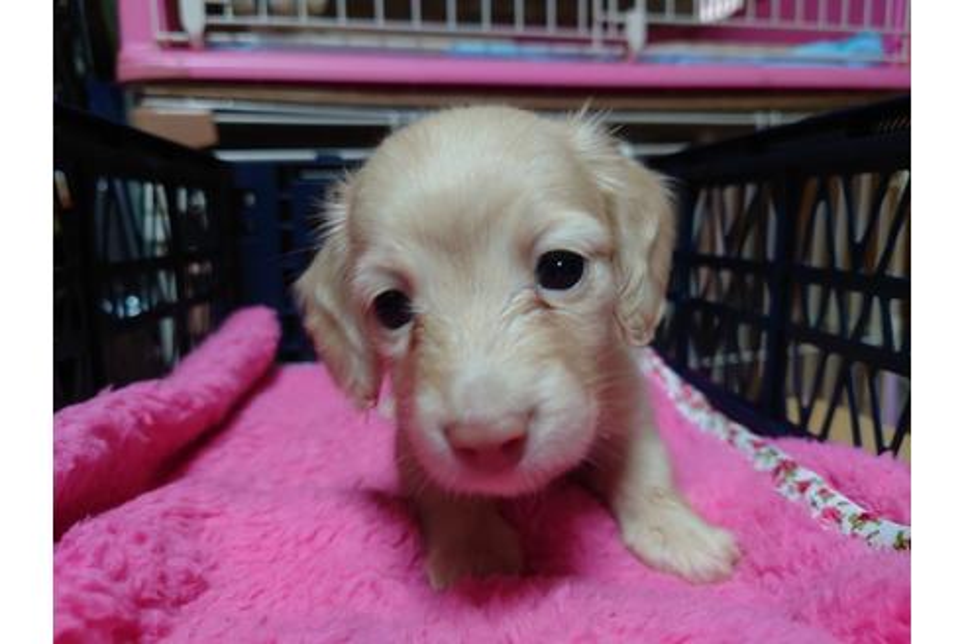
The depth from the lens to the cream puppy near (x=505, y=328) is 34.3 centimetres.
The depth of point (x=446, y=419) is 32.2 centimetres.
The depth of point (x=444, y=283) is 35.5 centimetres.
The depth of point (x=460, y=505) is 40.5 centimetres.
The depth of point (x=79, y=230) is 42.7 centimetres.
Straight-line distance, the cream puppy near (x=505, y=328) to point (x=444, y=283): 2.6 centimetres.
